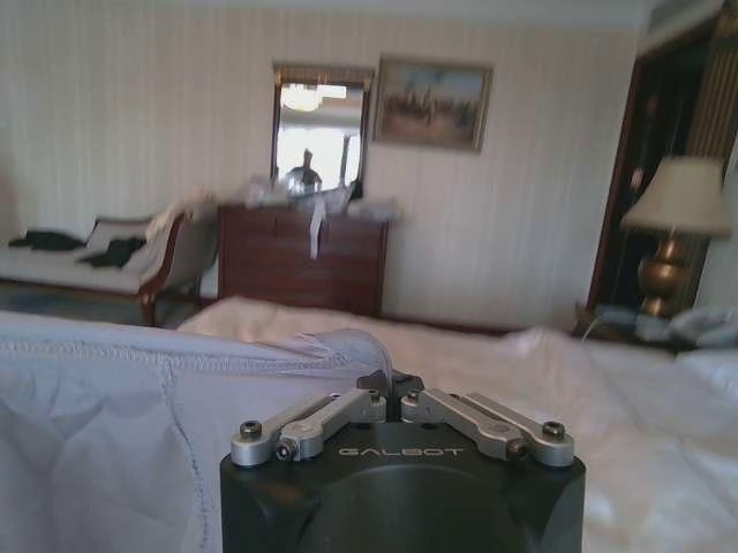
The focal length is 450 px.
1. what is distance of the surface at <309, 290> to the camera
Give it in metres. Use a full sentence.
The scene depth at the surface at <309, 290> is 3.15 m.
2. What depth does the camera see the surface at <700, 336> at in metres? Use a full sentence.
The scene depth at the surface at <700, 336> is 1.78 m.
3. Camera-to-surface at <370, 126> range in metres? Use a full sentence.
The picture puts the surface at <370, 126> at a depth of 3.35 m.
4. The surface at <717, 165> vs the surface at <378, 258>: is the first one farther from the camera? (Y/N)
N
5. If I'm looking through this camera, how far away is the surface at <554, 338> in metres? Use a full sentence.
In camera coordinates, the surface at <554, 338> has a depth of 1.44 m.
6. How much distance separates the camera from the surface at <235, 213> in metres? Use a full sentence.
The scene depth at the surface at <235, 213> is 3.09 m.
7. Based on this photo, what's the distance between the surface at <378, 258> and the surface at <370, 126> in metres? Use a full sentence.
The vector from the surface at <378, 258> to the surface at <370, 126> has a length of 1.04 m.
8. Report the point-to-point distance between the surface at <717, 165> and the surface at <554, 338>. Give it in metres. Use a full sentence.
The distance of the surface at <717, 165> from the surface at <554, 338> is about 1.25 m.
